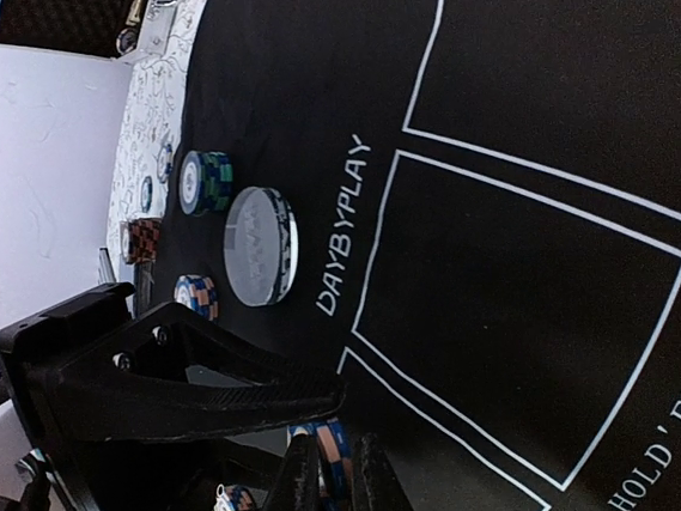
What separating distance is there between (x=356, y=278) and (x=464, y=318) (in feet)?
0.160

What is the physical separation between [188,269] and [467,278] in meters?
0.227

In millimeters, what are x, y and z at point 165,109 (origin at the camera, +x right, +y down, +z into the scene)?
(-173, -144, 360)

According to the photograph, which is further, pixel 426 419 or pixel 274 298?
pixel 274 298

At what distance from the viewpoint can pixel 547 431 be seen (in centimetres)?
9.4

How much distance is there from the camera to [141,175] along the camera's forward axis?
0.424 metres

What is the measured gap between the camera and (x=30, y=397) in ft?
0.297

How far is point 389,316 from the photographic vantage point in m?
0.139

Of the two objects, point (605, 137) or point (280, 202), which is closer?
point (605, 137)

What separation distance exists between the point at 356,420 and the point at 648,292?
115 mm

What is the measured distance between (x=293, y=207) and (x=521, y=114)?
111 millimetres

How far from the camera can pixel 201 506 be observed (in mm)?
122

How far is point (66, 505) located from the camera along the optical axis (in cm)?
9.9

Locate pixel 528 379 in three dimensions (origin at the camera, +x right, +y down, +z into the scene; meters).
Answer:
(0.051, 0.034, 0.100)

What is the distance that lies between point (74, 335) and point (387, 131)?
0.407ft

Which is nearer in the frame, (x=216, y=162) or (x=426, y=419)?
(x=426, y=419)

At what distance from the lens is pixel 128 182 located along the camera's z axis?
1.599 ft

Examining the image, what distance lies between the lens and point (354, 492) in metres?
0.075

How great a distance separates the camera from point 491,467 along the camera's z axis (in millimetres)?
106

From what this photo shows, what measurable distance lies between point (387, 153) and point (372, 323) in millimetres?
61

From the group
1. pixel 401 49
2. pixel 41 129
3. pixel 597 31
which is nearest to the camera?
pixel 597 31

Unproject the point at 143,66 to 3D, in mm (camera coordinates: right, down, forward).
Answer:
(-270, -258, 472)

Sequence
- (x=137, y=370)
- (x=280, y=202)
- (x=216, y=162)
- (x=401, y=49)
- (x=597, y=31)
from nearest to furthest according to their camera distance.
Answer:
(x=597, y=31)
(x=137, y=370)
(x=401, y=49)
(x=280, y=202)
(x=216, y=162)
